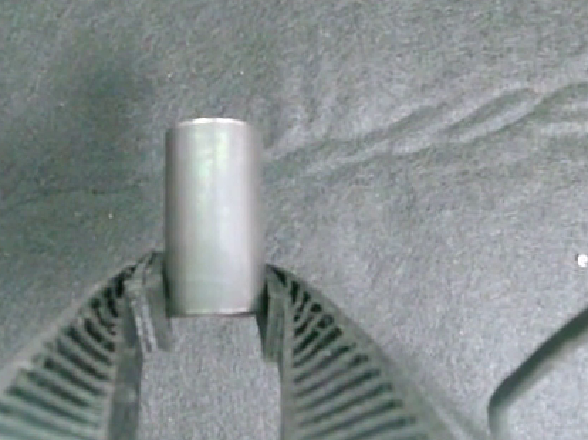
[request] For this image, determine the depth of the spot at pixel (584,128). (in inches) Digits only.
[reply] 6.9
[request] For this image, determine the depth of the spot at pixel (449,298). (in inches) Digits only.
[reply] 6.9
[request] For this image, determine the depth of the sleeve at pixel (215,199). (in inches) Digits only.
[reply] 4.9
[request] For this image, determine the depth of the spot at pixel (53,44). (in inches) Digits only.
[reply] 6.4
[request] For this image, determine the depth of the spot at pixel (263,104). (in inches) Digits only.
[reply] 6.6
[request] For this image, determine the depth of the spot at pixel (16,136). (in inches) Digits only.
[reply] 6.4
